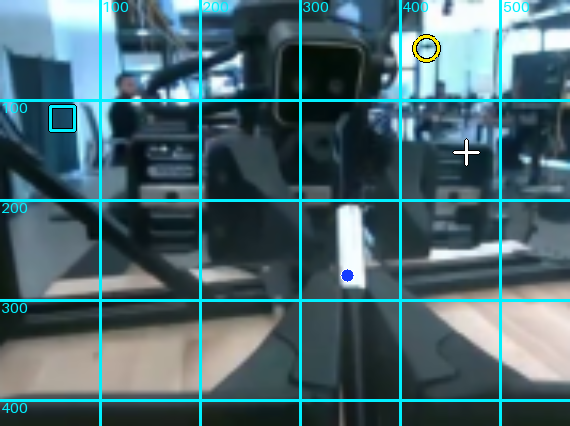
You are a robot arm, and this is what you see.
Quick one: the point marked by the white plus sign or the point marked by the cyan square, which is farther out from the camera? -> the point marked by the cyan square
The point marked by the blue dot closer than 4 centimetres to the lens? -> no
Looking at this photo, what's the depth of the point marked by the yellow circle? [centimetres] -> approximately 479.1 centimetres
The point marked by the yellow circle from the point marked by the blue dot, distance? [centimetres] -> approximately 517.6 centimetres
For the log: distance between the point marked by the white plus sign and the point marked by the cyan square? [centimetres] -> approximately 522.4 centimetres
